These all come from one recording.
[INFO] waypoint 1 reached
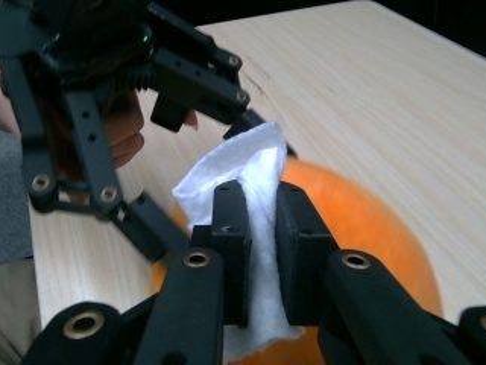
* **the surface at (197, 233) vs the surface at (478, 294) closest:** The surface at (197, 233).
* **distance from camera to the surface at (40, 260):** 9 inches.
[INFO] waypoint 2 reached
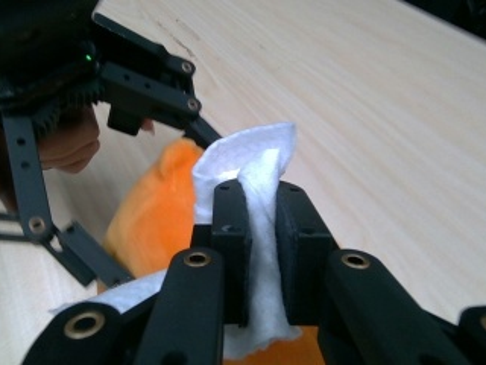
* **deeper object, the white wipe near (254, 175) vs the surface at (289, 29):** The surface at (289, 29).
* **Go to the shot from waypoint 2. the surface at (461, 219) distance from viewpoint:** 10 inches.
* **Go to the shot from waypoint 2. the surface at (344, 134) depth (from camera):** 12 inches.
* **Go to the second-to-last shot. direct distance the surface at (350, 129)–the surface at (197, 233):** 12 inches.
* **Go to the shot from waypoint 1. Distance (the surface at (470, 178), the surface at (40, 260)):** 15 inches.
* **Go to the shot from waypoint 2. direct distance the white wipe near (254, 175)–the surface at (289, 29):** 15 inches.
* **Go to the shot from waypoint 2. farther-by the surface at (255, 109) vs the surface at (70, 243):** 8 inches.
